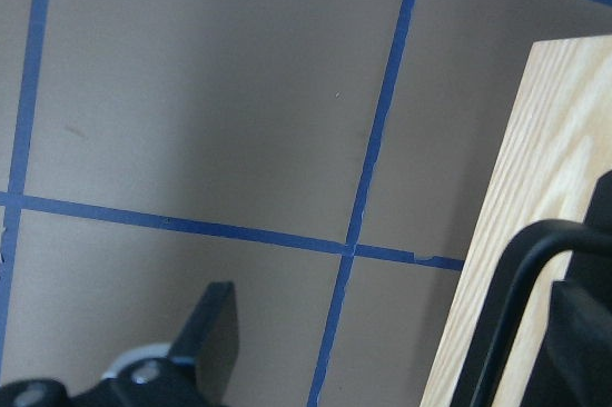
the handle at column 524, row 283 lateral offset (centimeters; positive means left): -3.9
